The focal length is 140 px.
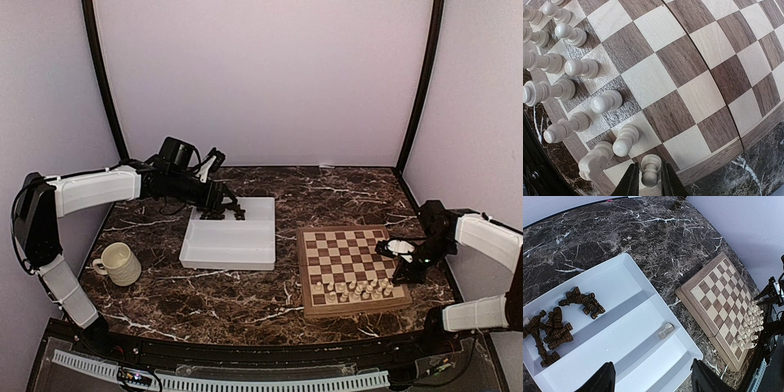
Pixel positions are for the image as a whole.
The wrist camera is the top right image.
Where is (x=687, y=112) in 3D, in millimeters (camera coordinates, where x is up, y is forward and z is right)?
(-10, 100, 28)

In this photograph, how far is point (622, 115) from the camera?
0.104 m

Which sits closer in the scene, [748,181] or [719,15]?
[719,15]

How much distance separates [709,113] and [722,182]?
10.4 centimetres

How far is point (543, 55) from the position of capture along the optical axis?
85 millimetres

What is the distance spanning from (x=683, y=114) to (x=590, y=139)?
0.080 meters

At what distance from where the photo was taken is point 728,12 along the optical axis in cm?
8.9

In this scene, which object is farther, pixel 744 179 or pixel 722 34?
pixel 744 179

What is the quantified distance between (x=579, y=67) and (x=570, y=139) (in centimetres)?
7.2

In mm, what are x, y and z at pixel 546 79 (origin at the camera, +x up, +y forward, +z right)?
(17, 107, -97)

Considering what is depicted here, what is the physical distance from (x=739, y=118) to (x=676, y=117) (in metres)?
0.054

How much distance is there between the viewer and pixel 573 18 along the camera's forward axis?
0.098 meters

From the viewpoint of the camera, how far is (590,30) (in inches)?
3.87

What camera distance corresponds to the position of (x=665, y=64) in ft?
0.320

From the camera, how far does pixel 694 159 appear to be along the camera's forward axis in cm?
10.4

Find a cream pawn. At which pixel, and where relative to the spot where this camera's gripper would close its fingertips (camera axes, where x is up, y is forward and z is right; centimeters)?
[650, 169], offset (0.2, -0.5, 0.0)

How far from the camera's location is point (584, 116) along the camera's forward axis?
10.3 centimetres
